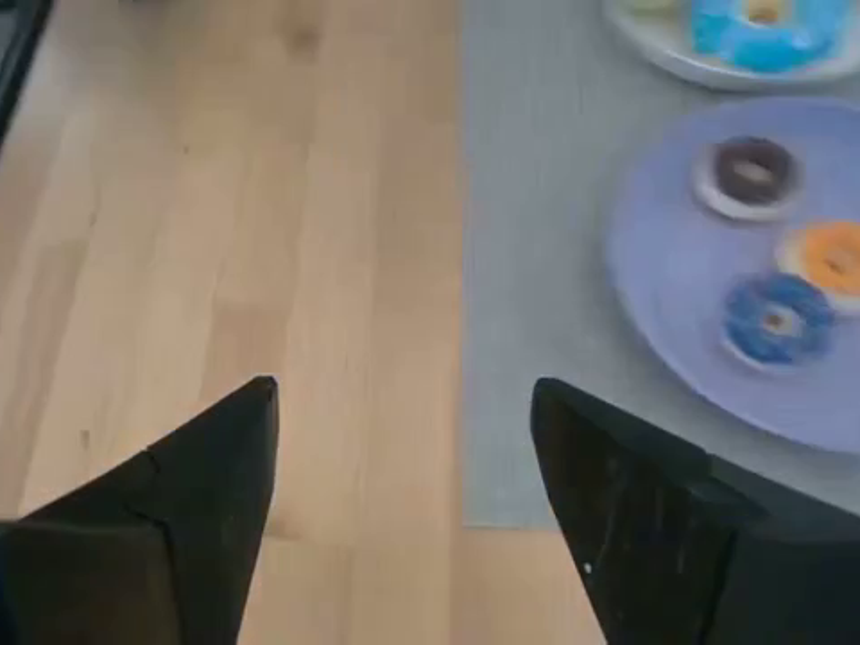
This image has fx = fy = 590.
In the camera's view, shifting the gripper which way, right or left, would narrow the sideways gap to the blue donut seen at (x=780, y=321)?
right

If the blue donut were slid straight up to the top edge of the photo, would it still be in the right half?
yes

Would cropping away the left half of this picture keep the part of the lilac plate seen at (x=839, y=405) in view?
yes

